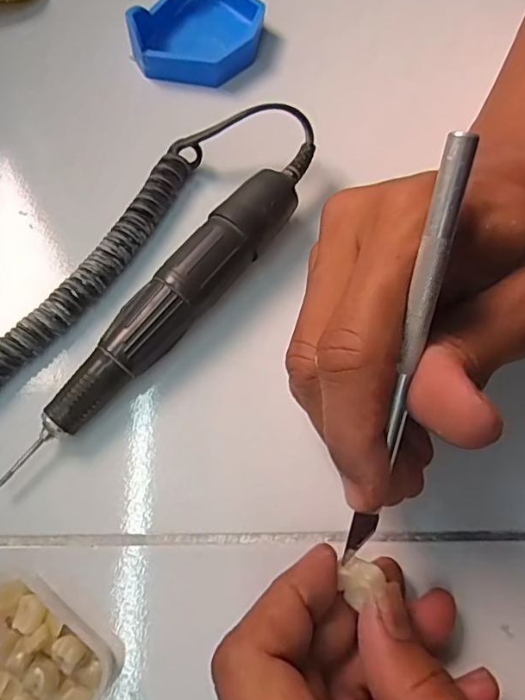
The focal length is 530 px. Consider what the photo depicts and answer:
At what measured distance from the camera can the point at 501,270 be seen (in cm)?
17.3

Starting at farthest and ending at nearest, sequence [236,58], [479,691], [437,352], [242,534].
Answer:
1. [236,58]
2. [242,534]
3. [479,691]
4. [437,352]

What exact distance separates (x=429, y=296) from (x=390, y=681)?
11.2cm

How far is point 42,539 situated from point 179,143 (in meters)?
0.19

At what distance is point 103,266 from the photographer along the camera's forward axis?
0.761 feet

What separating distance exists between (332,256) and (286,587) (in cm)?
10.5

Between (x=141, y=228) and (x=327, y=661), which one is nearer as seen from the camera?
(x=327, y=661)

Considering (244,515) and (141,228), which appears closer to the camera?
(244,515)

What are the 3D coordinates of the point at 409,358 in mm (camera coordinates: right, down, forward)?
(42, 2, 158)

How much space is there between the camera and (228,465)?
0.725 ft

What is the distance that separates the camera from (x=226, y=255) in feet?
0.73

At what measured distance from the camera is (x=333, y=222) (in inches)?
7.12

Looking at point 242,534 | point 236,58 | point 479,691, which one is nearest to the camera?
point 479,691

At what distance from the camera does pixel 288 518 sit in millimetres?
215

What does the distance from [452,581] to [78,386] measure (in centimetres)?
15.9

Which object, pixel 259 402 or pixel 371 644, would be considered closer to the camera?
pixel 371 644

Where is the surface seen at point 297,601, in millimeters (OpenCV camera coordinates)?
(10, 74, 166)

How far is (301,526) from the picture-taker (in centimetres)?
21.4

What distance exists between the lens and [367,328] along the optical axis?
0.15 meters

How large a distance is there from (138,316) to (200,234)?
46 mm

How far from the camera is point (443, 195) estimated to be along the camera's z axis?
142mm

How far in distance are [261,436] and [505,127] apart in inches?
6.54

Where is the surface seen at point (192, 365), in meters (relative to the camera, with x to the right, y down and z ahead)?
(-0.031, 0.006, 0.229)
